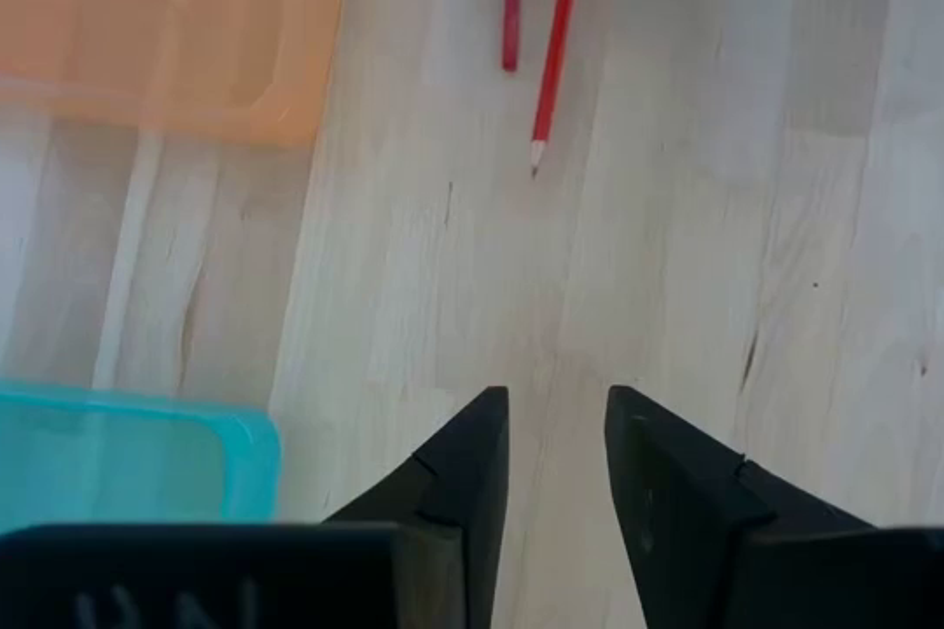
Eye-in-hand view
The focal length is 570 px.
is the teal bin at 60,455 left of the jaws yes
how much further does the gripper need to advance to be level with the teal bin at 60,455 Still 152 mm.
